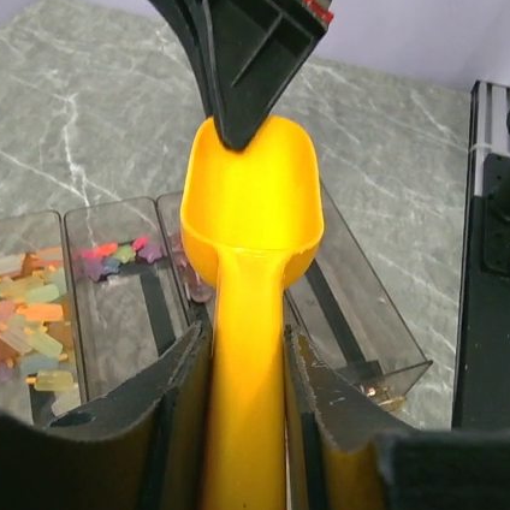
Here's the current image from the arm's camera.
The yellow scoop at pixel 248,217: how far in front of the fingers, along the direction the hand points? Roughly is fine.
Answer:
About 0.08 m
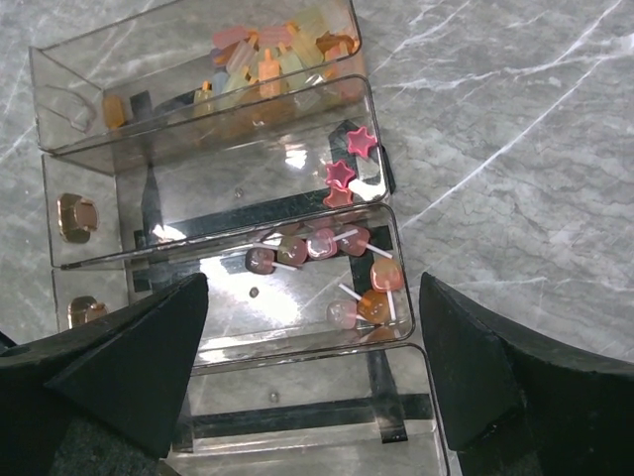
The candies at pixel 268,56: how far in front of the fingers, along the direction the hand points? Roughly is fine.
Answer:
About 0.21 m
